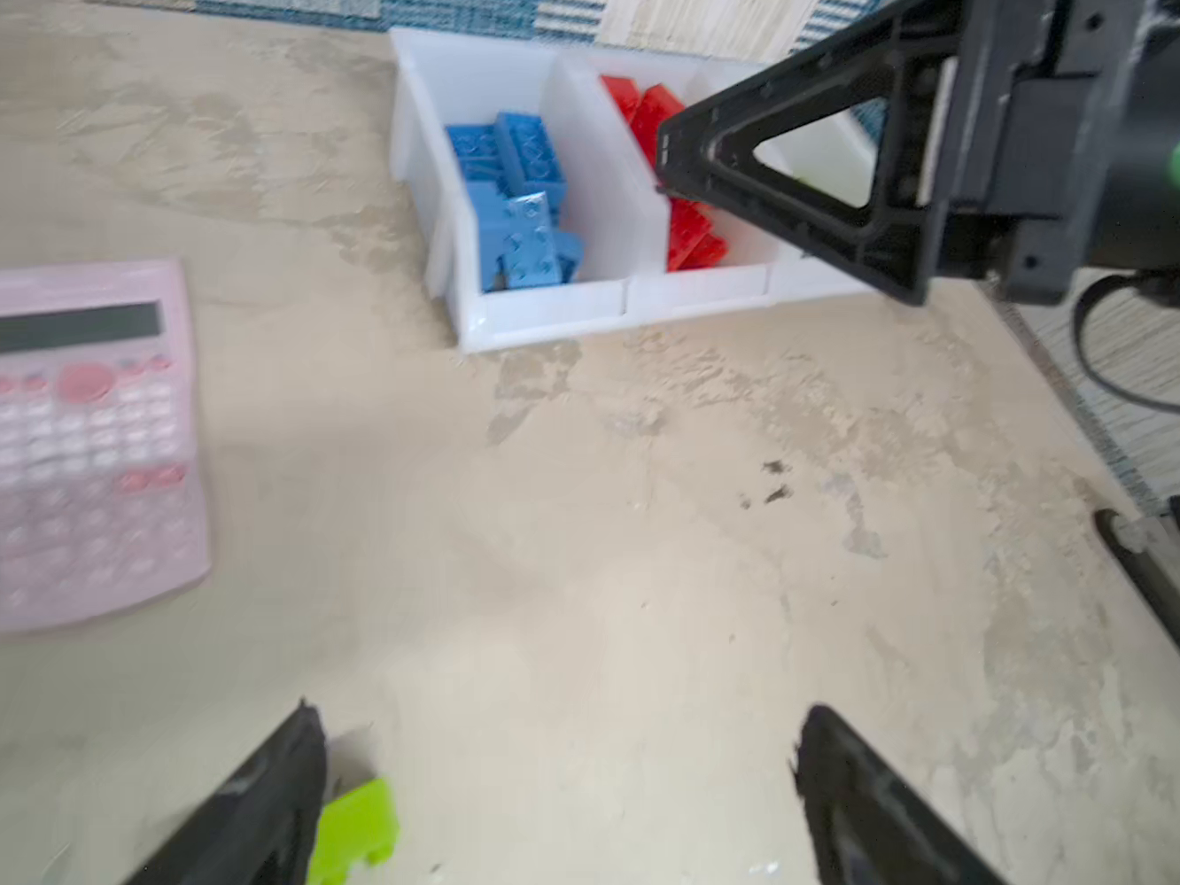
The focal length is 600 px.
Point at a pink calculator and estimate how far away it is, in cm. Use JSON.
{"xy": [83, 439], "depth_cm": 25.0}
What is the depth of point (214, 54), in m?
0.400
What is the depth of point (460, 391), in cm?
33.8
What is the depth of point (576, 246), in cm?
37.6
